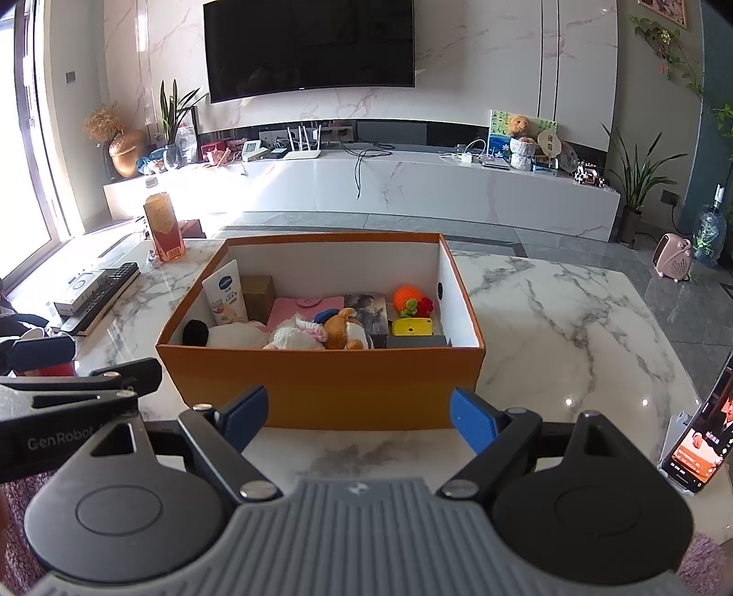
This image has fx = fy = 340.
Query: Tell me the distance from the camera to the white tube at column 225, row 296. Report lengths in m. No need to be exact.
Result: ~0.39 meters.
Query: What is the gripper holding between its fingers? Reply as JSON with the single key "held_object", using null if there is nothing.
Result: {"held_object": null}
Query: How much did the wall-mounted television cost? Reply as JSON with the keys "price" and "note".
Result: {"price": null, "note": "The photo doesn't show what the television cost, so I can't tell."}
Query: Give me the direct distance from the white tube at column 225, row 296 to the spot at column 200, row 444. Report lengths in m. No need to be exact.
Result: ~0.35 meters.
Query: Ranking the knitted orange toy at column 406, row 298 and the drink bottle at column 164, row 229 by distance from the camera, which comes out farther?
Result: The drink bottle.
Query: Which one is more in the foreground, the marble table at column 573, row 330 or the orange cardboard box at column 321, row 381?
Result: The orange cardboard box.
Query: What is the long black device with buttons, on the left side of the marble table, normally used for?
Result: It looks like a remote control, which is normally used to operate a device such as a television from a distance.
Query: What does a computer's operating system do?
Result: It manages the computer's hardware and lets other programs run on it.
